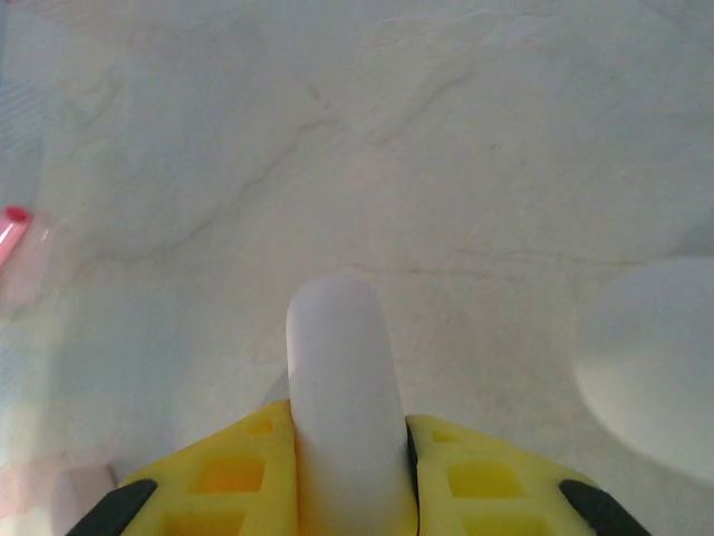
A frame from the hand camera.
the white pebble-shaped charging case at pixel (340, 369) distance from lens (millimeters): 81
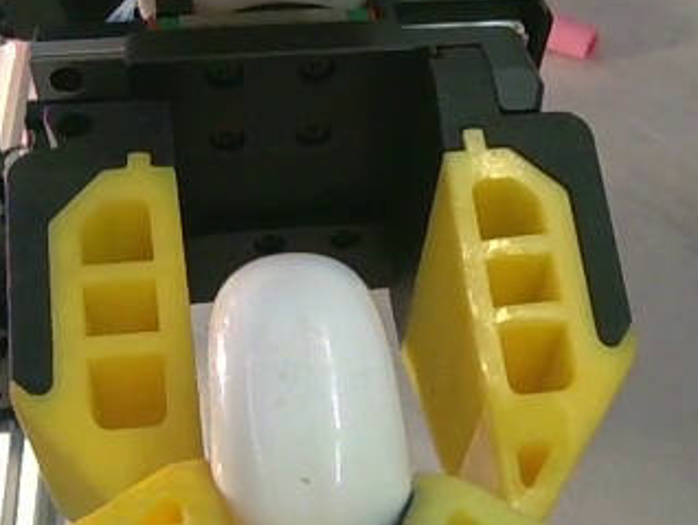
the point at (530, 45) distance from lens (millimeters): 168
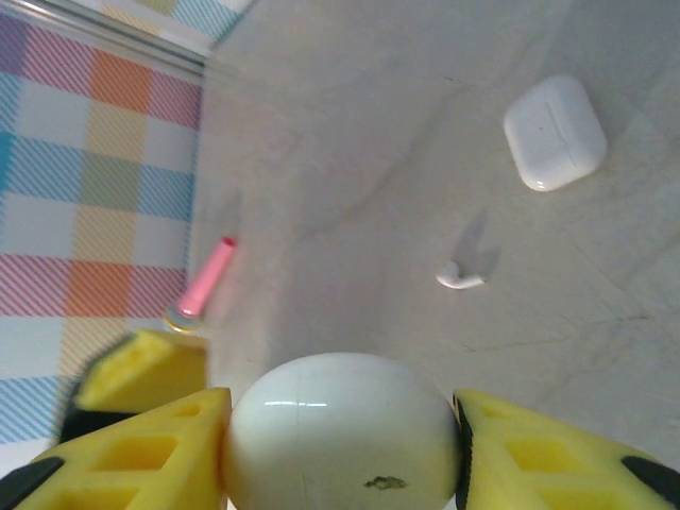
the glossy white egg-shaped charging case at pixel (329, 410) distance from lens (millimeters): 73
